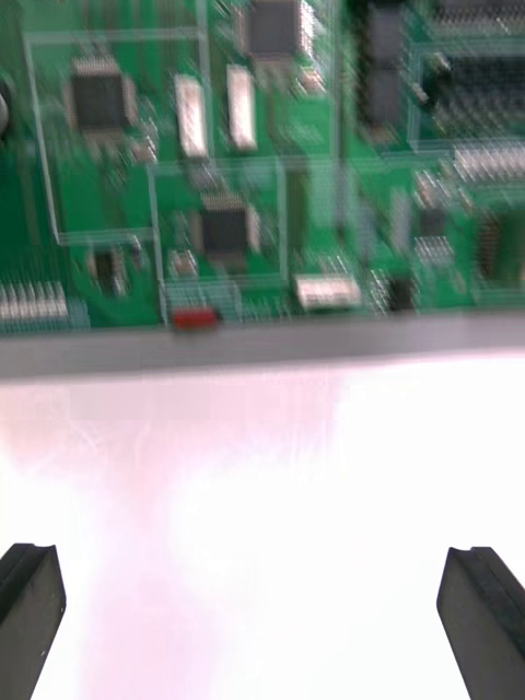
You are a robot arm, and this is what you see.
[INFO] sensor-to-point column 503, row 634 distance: 74 mm
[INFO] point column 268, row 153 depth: 85 mm
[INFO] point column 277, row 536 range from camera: 276 mm
